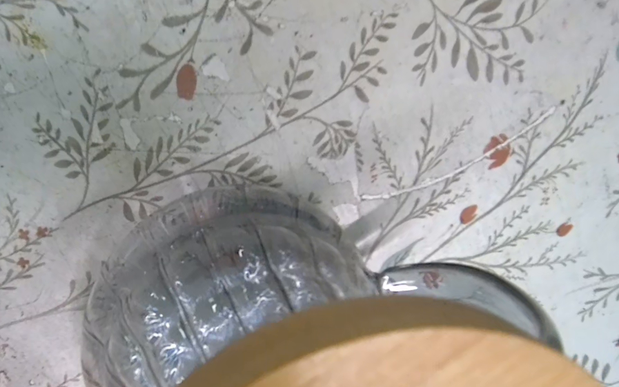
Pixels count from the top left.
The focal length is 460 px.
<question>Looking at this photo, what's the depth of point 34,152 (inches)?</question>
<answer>5.7 in</answer>
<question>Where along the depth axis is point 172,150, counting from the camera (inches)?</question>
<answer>6.5 in</answer>
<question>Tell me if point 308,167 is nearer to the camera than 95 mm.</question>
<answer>no</answer>
